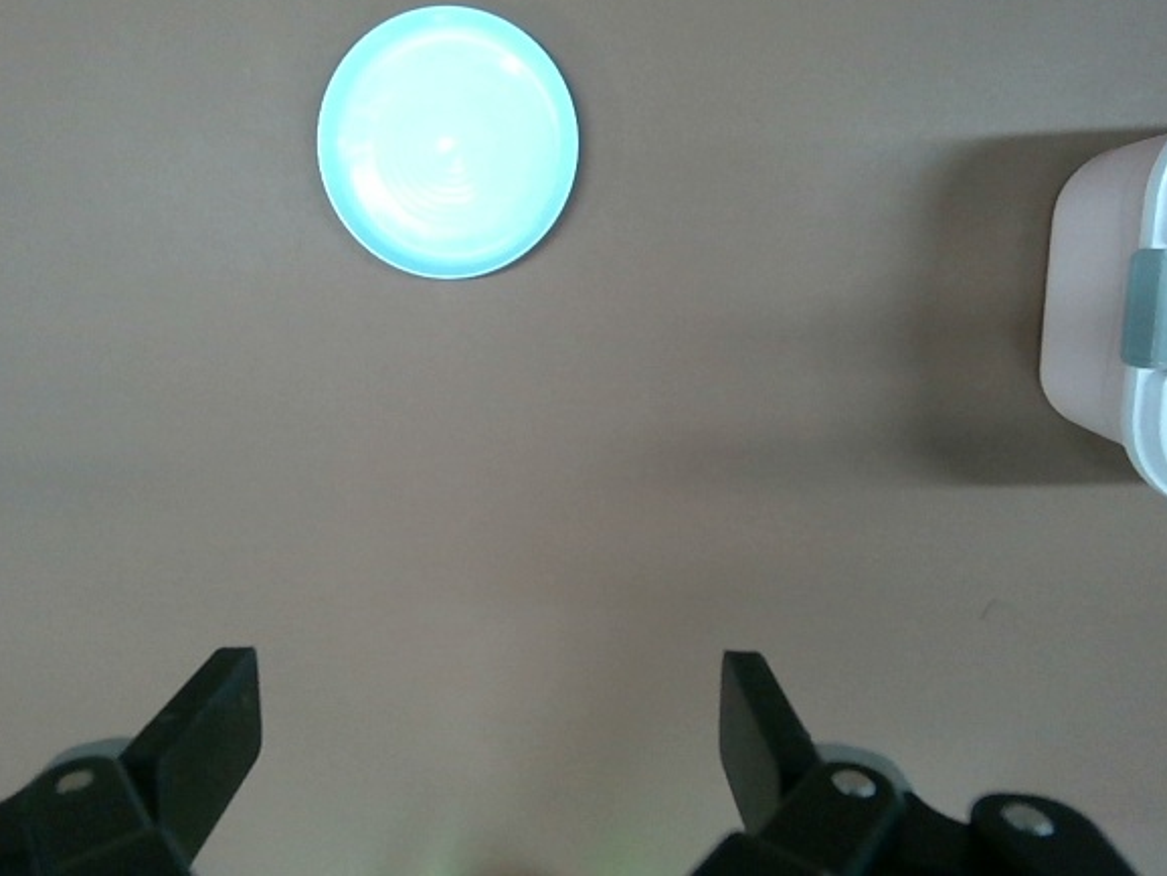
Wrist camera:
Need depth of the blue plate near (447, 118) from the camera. About 0.557m
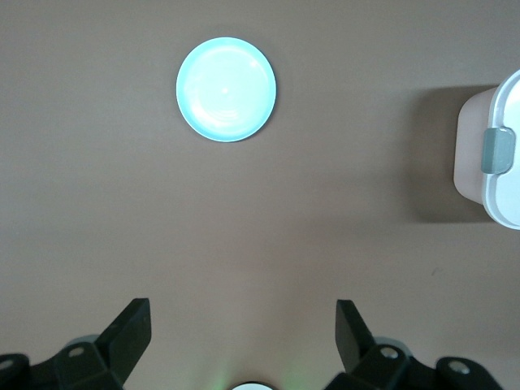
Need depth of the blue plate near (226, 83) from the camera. About 0.585m
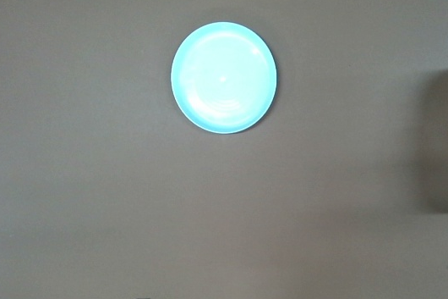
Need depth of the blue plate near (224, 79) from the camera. About 0.577m
